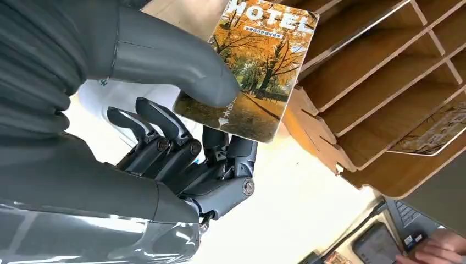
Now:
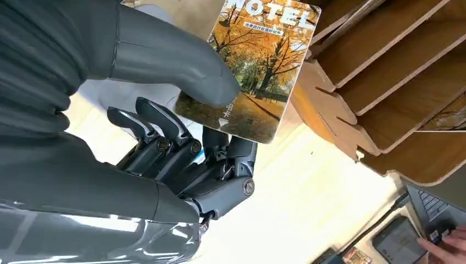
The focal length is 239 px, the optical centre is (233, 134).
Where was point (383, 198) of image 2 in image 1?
[362, 205]
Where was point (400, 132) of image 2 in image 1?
[373, 151]
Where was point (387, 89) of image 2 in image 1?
[363, 114]
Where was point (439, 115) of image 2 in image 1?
[406, 138]
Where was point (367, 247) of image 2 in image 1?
[347, 251]
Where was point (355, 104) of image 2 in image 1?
[335, 126]
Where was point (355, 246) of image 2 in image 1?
[336, 250]
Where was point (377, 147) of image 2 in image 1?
[353, 164]
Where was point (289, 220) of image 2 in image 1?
[275, 226]
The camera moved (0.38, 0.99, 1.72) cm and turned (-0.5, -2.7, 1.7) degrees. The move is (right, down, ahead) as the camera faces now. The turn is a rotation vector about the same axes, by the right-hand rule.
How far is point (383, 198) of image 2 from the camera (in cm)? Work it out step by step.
Same point in image 1: (362, 205)
Lens distortion: small
Corrected for the turn = (362, 205) rotated by (0.5, 2.7, -1.7) degrees = (379, 201)
Shift in x = 379 − 383 = -4 px, too small to triangulate
Depth by eye ≈ 38.2 cm
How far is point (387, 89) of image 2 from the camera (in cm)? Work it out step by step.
Same point in image 1: (363, 114)
Lens distortion: small
Corrected for the turn = (363, 114) rotated by (0.5, 2.7, -1.7) degrees = (377, 107)
Shift in y = 107 − 89 = 18 px
Pixels from centre = 107 − 134 = -27 px
Depth = (focal length × move down − pixels from centre × move ahead) / shift = (239 × 0.99 − (-27) × 1.72) / 18 = (236.61 − (-46.44)) / 18 = 283.05 / 18 = 15.7 cm
